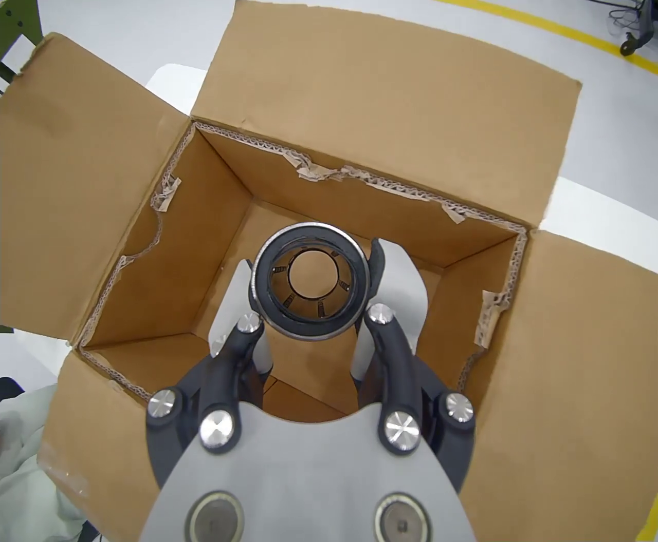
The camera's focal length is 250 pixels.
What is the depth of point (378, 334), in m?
0.08
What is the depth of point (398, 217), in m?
0.22
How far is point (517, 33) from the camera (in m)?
1.10
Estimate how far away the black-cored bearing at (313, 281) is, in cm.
10.2
